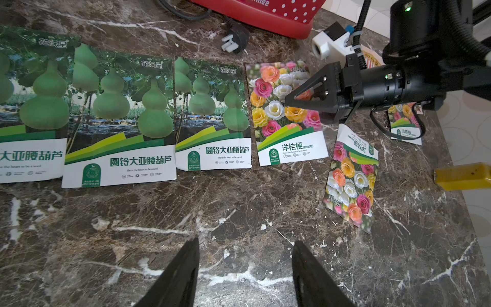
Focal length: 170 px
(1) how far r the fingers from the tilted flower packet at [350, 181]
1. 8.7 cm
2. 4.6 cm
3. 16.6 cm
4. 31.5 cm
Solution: 4
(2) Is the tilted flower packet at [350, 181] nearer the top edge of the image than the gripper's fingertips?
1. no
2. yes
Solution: 2
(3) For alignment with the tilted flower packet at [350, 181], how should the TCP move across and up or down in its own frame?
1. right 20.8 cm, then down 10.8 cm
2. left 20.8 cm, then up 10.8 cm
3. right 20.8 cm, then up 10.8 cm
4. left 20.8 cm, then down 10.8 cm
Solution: 1
